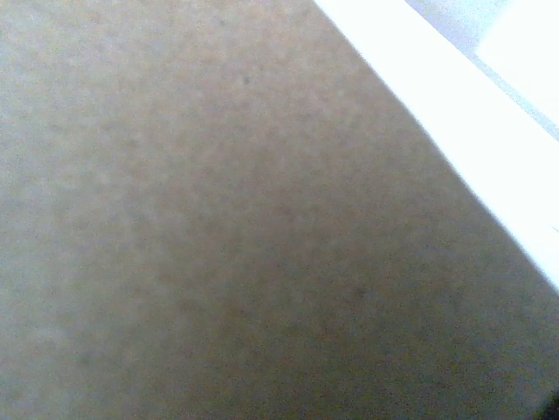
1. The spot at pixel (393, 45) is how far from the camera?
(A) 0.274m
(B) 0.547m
(A) 0.274m
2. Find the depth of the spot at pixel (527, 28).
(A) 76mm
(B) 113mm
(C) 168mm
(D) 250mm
(D) 250mm
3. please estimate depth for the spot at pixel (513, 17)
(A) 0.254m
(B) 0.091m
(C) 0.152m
(A) 0.254m
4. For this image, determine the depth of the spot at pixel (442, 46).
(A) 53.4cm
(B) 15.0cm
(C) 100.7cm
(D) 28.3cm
(D) 28.3cm
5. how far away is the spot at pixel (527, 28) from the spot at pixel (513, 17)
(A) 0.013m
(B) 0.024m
(A) 0.013m
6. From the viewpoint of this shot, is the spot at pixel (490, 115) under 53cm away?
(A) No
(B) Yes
(B) Yes
